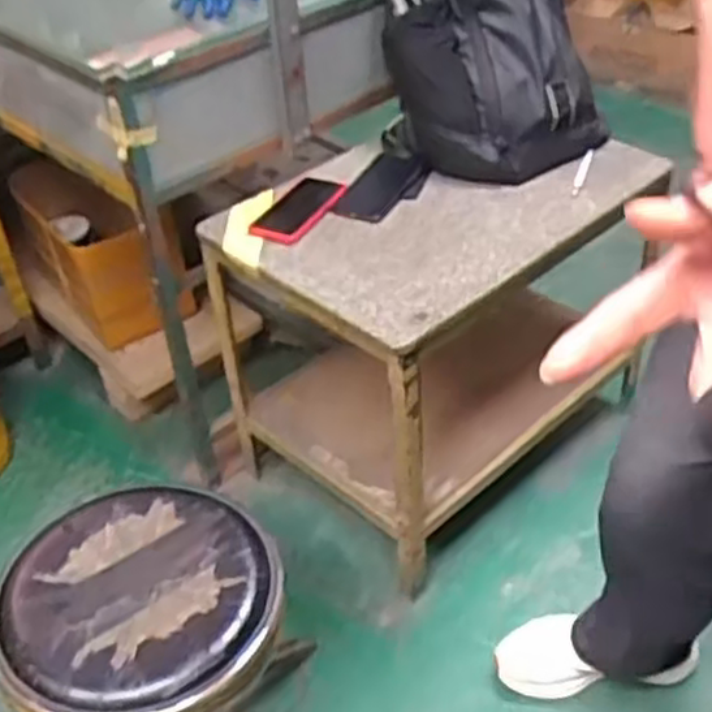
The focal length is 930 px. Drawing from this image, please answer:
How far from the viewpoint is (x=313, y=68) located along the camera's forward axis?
135.3 centimetres

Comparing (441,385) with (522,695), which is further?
(441,385)

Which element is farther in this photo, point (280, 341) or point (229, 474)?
point (280, 341)

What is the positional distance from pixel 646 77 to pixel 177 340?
172.1 cm

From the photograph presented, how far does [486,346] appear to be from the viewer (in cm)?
158.0

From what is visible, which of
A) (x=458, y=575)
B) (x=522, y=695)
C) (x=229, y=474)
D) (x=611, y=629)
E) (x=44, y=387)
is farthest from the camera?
(x=44, y=387)

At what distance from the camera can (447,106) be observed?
1326mm

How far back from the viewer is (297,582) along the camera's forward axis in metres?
1.422

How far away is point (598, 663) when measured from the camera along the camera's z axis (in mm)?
1216

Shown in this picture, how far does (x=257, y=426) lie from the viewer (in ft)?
5.029

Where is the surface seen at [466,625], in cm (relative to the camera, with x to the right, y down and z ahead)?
(16.5, 40.2, 137.8)

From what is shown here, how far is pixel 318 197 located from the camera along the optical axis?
54.49 inches

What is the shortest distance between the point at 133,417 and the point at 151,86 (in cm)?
68.7

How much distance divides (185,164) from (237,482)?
0.587 m

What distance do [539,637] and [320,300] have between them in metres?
0.561

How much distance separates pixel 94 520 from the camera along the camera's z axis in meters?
1.086

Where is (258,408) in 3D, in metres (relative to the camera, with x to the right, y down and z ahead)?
(-0.163, 0.087, 1.570)

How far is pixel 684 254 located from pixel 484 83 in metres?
1.063

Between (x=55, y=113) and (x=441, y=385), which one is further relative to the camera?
(x=441, y=385)

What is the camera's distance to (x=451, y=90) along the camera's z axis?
1.334 metres

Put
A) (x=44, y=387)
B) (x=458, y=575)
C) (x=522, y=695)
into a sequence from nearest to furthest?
(x=522, y=695) → (x=458, y=575) → (x=44, y=387)

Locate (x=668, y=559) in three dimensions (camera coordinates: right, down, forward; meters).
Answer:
(0.348, 0.227, 1.021)

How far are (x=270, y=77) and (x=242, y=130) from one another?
8.2 cm
